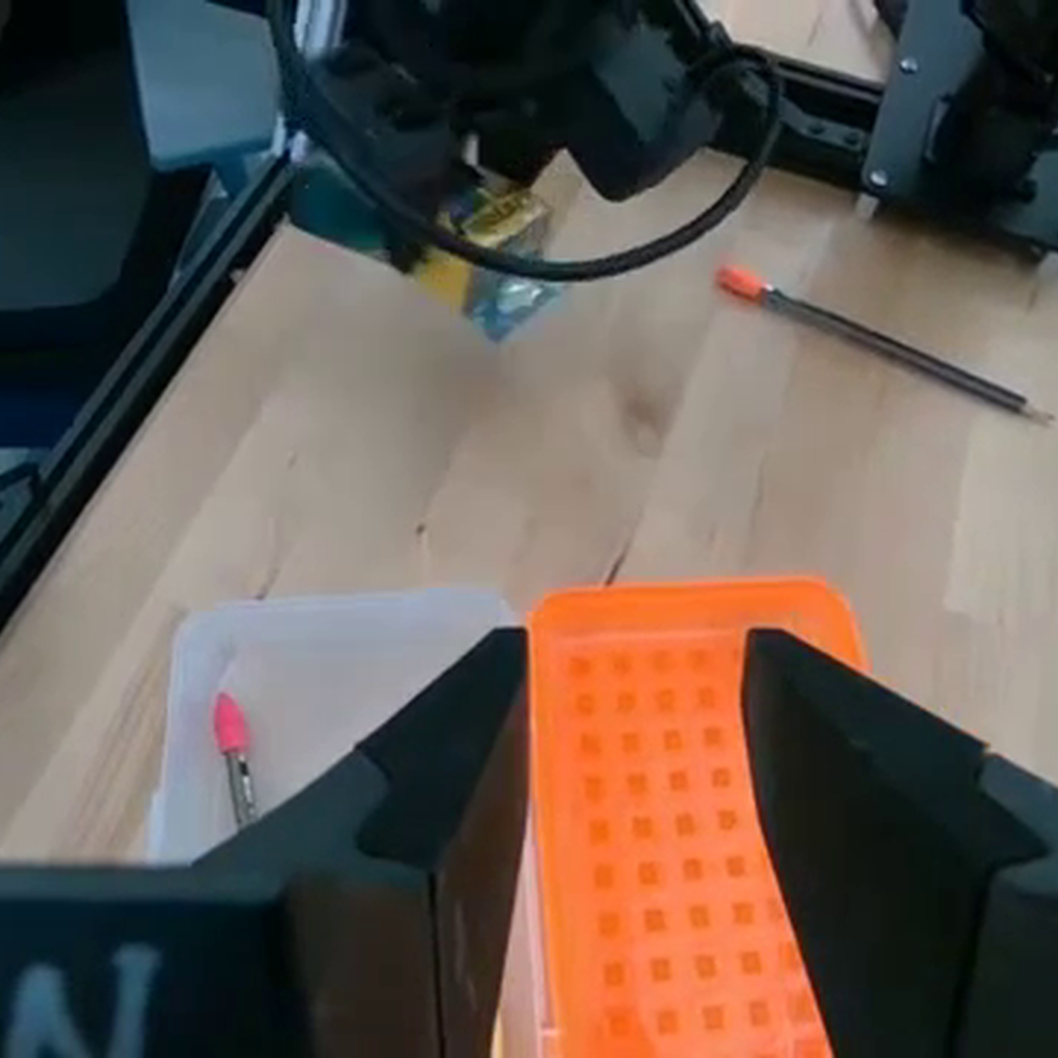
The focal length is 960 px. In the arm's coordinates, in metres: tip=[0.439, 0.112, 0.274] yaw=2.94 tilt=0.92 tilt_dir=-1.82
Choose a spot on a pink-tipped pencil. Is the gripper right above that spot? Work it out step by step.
Pink-tipped pencil: pixel (227, 715)
Where the gripper would land: (521, 992)
Error right in the image ~ -0.118 m
Error up in the image ~ 0.100 m
Image right, in the arm's axes = (cos(yaw), sin(yaw)) = (cos(2.94), sin(2.94)) = (-0.980, 0.200)
Image up, in the arm's axes = (-sin(yaw), cos(yaw)) = (-0.200, -0.980)
Move = error right * image right + error up * image up = -0.118 * (-0.980, 0.200) + 0.100 * (-0.200, -0.980) = (0.096, -0.122) m
Target = tip + move = (0.439, 0.112) + (0.096, -0.122) = (0.535, -0.010) m
Length of the move = sqrt(0.096**2 + (-0.122)**2) = 0.155 m
Lined up (within 0.02 m)? 0.155 >= 0.02, so no
